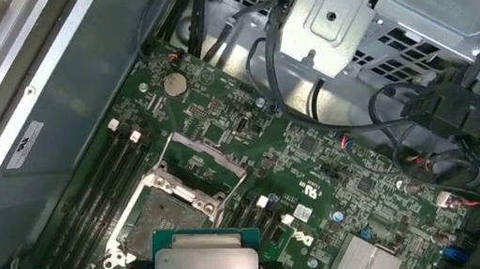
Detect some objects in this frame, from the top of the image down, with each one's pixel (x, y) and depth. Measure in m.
1. black cable: [277, 13]; 0.253 m
2. black cable: [317, 88]; 0.318 m
3. black cable: [371, 107]; 0.302 m
4. black RAM slot: [240, 209]; 0.305 m
5. black RAM slot: [267, 230]; 0.304 m

